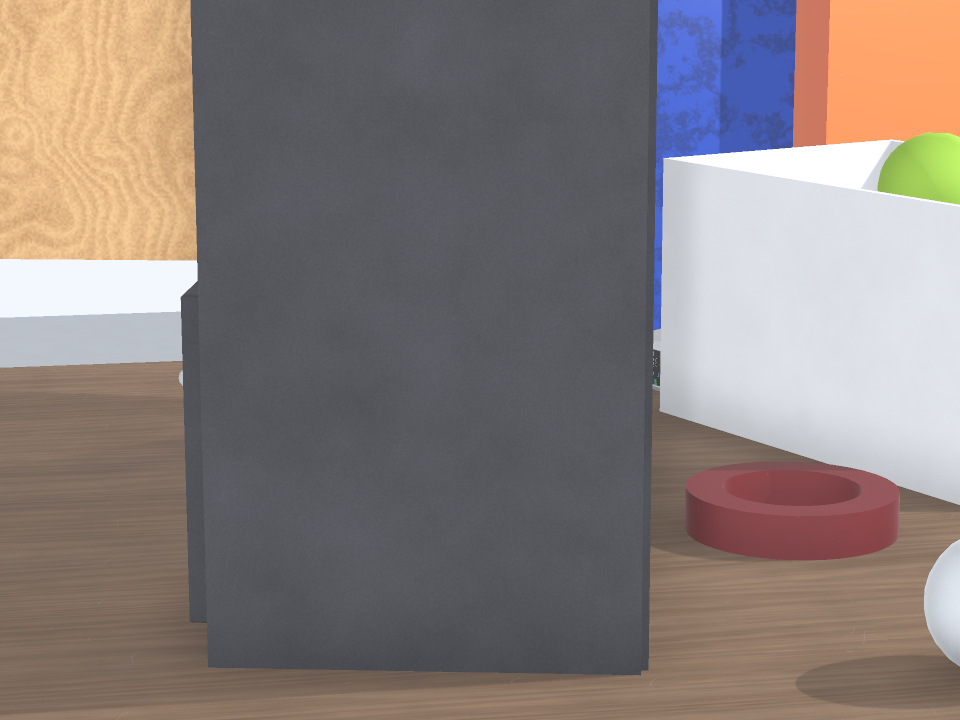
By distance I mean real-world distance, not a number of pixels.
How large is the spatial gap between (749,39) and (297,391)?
2.432 meters

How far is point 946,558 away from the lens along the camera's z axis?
40.35 inches

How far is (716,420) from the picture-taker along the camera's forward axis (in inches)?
59.08

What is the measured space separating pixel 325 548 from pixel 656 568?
0.231m

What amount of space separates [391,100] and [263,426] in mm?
155

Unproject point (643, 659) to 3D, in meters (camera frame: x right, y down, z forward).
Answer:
(0.074, 0.135, 1.044)

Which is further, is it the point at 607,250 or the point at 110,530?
the point at 110,530

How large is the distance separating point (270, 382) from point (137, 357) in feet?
14.246

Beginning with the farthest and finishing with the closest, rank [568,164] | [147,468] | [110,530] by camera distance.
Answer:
[147,468]
[110,530]
[568,164]

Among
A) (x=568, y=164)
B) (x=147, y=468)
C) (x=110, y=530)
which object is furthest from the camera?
(x=147, y=468)

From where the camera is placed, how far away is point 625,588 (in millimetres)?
1031

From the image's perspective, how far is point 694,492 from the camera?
1.254m

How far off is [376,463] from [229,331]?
0.087m

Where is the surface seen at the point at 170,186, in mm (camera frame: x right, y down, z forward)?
(-137, -77, 1028)

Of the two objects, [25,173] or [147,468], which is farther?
[147,468]

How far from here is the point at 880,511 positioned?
4.020ft

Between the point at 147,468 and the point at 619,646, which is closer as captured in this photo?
the point at 619,646

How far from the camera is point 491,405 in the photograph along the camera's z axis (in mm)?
1017

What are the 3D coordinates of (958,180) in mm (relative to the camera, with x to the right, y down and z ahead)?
(301, -113, 1457)

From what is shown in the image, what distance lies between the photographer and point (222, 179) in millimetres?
1003

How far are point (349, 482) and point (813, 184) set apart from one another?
47.6 cm

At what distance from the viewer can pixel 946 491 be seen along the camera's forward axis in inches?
52.25

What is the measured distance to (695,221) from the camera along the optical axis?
149.6 centimetres
